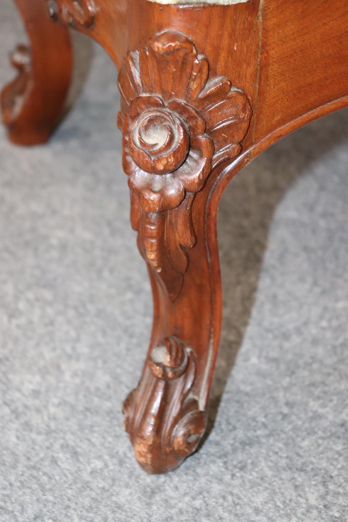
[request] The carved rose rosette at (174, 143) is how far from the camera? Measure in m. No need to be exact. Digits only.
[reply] 0.58
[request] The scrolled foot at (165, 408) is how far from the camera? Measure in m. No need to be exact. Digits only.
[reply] 0.69
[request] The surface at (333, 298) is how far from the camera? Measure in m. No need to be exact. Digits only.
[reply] 0.88
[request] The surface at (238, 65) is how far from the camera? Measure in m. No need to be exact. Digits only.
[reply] 0.58
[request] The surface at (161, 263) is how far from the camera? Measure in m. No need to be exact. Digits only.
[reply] 0.63
